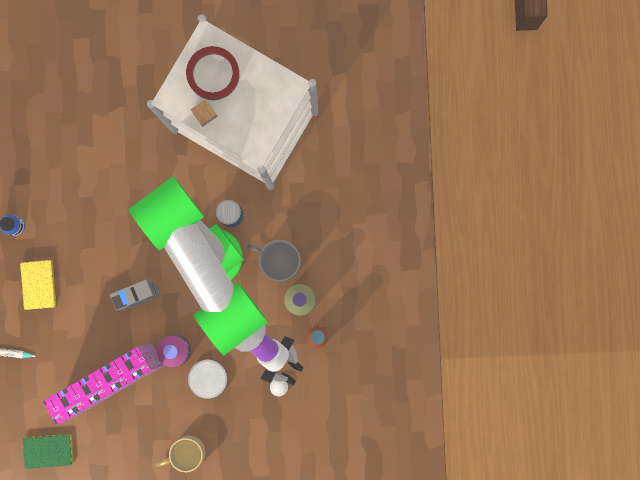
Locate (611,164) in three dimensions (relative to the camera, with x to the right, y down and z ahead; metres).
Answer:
(0.763, -0.198, 4.558)

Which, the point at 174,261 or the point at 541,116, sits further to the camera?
the point at 541,116

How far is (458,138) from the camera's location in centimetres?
456.4

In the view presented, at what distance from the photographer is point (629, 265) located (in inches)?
179.05

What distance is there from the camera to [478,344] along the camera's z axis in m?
4.54

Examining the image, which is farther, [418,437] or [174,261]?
[418,437]

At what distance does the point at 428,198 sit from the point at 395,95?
239 millimetres

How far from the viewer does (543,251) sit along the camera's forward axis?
4551mm

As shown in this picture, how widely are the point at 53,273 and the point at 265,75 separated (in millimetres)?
789

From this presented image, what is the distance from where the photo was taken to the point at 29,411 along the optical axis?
3833mm

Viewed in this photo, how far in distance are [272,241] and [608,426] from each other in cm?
126.2

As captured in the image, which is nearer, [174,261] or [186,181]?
[174,261]

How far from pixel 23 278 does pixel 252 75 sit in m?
0.80

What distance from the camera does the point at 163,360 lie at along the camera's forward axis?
3.73 metres

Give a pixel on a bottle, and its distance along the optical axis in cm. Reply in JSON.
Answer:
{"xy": [317, 336], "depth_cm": 369.3}

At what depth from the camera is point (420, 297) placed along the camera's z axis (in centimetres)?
383.6

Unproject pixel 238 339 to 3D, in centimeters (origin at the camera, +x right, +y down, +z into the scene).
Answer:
(-15.5, 18.9, 331.5)

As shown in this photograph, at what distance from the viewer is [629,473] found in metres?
4.53

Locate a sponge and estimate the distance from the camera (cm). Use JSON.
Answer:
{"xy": [38, 284], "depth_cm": 380.7}
